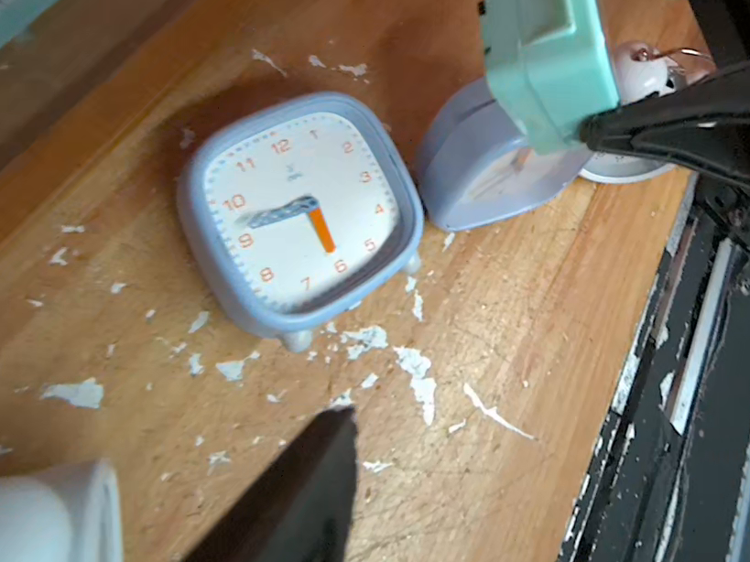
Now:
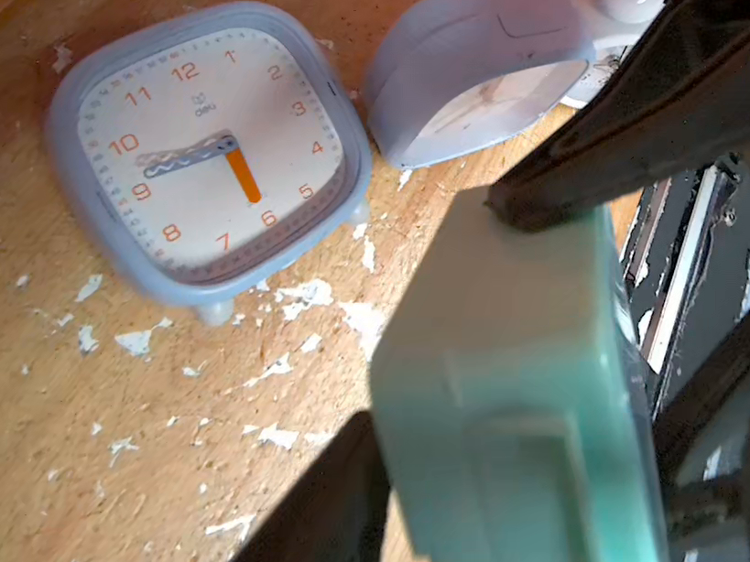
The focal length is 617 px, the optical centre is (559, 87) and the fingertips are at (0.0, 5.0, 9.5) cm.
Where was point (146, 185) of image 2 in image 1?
[249, 235]
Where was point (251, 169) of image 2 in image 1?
[328, 226]
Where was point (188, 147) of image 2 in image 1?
[281, 206]
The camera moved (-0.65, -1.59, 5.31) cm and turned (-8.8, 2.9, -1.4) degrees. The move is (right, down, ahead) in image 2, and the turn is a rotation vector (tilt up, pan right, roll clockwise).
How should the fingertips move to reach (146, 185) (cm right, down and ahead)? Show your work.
Match in image 1: (249, 235)
Lens distortion: small
With the camera's turn undone = (249, 235) rotated by (8.8, -2.9, 1.4) degrees = (214, 132)
Parallax in x = 214 - 146 = 68 px
Pixels from centre = 214 - 559 = -345 px
Depth = (focal length × move right - pixels from centre × move ahead) / parallax = (617 × (-0.65) - (-345) × 5.31) / 68 = (-401.05 - (-1831.95)) / 68 = 1430.9 / 68 = 21.0 cm
Right of the camera ≈ -14.1 cm
Down from the camera ≈ 3.1 cm
Offset = (right, down, depth) - fingertips = (-14.1, 3.1, 21.0) - (0.0, 5.0, 9.5) = (-14.1, -1.9, 11.5) cm
Between the fingers? no
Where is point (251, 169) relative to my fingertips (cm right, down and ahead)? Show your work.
Match in image 1: (328, 226)
Lens distortion: small, but non-square pixels can throw off triangulation
Depth ≈ 23.1 cm
Right of the camera ≈ -11.6 cm
Down from the camera ≈ 2.9 cm
Offset = (right, down, depth) - fingertips = (-11.6, 2.9, 23.1) - (0.0, 5.0, 9.5) = (-11.6, -2.1, 13.6) cm
Between the fingers? no
